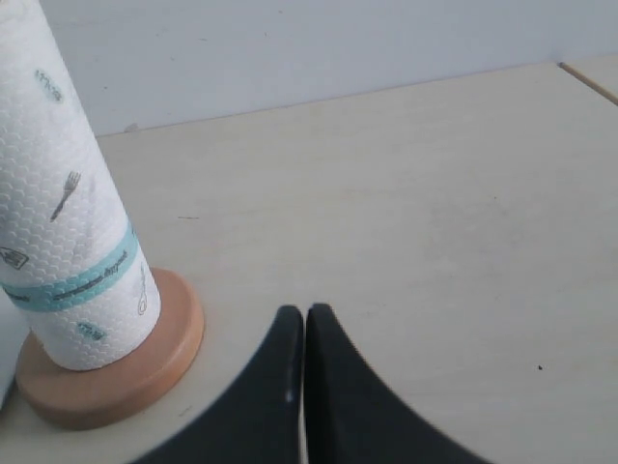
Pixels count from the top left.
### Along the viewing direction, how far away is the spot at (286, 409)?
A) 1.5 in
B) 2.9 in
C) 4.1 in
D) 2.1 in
B

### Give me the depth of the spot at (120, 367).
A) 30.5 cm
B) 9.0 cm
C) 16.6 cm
A

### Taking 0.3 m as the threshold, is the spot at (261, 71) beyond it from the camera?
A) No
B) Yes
B

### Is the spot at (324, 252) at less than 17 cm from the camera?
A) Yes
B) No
B

